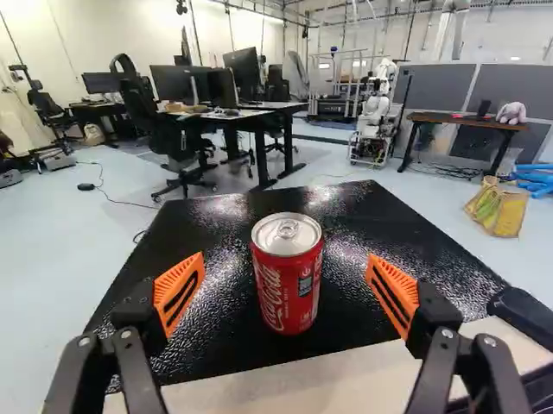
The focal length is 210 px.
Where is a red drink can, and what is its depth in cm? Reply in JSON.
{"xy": [286, 280], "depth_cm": 15.2}
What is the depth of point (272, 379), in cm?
16.7
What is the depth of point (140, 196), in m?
2.205
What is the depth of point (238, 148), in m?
3.484
